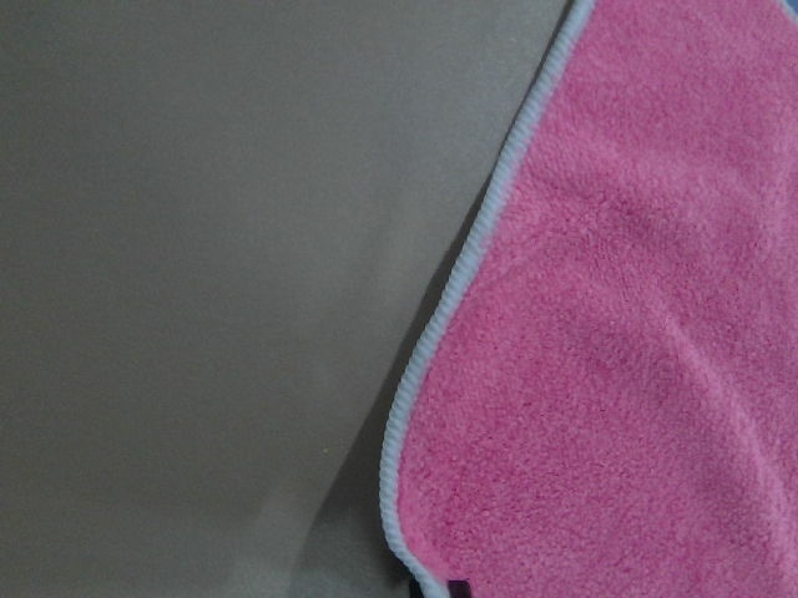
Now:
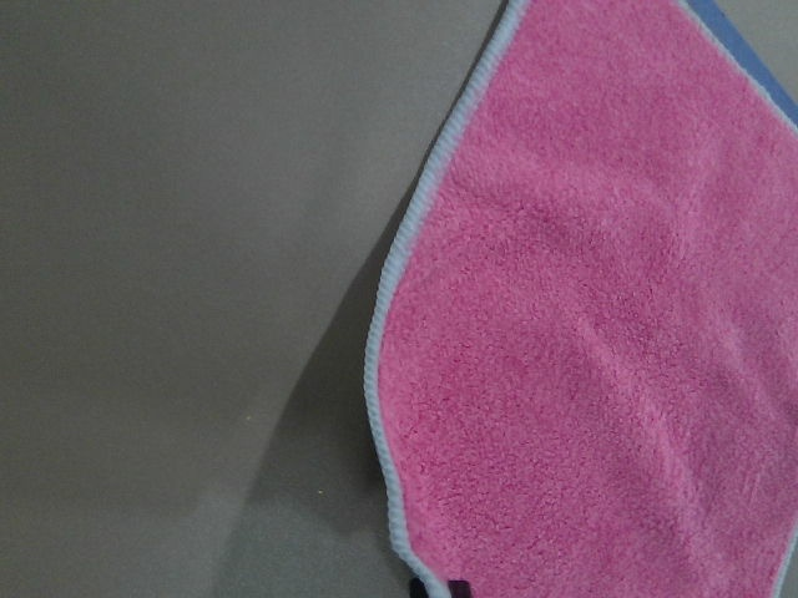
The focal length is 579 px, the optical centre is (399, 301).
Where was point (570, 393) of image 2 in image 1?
[658, 398]
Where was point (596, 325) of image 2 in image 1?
[682, 325]
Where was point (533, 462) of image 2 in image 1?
[618, 472]
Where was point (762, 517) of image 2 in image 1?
out of view
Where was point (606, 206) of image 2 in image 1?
[691, 196]
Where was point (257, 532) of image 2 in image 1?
[333, 550]
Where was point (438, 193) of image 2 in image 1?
[514, 186]
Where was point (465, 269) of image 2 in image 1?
[544, 265]
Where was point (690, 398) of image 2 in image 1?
[778, 403]
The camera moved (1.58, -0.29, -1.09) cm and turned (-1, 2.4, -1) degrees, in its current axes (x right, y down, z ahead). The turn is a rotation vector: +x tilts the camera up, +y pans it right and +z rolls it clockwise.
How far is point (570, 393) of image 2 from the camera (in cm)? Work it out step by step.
Match in image 1: (658, 398)
Lens distortion: small
Without the rotation = (658, 398) rotated by (1, -2.4, 1) degrees = (627, 390)
Shift in x = 627 - 570 = 57 px
Pixels from centre = 627 - 399 = 228 px
Depth = (focal length × move right - pixels from centre × move ahead) / shift = (579 × 1.58 - 228 × (-1.09)) / 57 = (914.82 - (-248.52)) / 57 = 1163.34 / 57 = 20.4 cm
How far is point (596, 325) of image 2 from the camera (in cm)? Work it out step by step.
Match in image 1: (682, 325)
Lens distortion: small
Without the rotation = (682, 325) rotated by (1, -2.4, 1) degrees = (652, 319)
Shift in x = 652 - 596 = 56 px
Pixels from centre = 652 - 399 = 253 px
Depth = (focal length × move right - pixels from centre × move ahead) / shift = (579 × 1.58 - 253 × (-1.09)) / 56 = (914.82 - (-275.77)) / 56 = 1190.59 / 56 = 21.3 cm
